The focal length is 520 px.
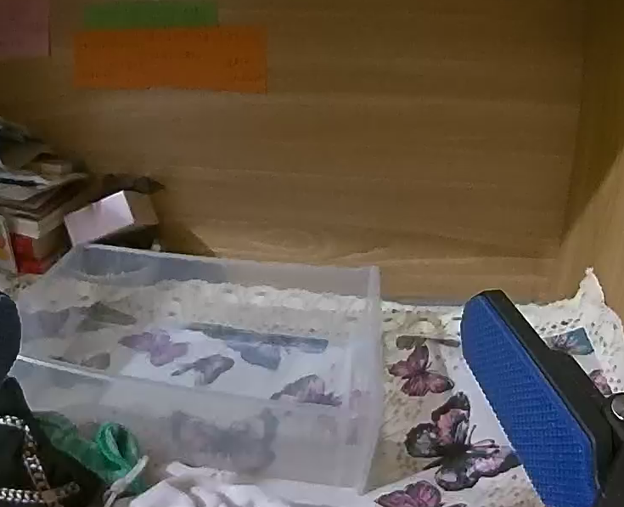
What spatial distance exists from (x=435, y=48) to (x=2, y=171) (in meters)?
0.43

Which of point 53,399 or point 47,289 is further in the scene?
point 47,289

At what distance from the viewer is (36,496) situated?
8.90 inches

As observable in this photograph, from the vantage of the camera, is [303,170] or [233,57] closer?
[233,57]

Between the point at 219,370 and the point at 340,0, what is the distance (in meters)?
0.34

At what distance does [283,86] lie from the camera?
478 mm

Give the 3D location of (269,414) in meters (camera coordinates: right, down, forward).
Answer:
(-0.021, 0.090, 0.281)

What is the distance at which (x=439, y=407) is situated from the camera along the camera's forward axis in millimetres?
368

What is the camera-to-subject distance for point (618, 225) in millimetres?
387

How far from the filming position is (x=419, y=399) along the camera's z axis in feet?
1.23

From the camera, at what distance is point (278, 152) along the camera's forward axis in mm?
506

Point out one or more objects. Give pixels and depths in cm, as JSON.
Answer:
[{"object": "box", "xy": [204, 352], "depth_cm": 42.7}]

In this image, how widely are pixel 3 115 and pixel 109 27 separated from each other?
0.17 meters

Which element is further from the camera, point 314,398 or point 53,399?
point 314,398

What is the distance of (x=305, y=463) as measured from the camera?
0.30 m

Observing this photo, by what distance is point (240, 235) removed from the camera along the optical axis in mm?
547

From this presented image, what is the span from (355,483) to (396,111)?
0.33m

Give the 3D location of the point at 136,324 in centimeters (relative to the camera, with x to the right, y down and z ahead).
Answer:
(-15.5, 6.8, 45.1)
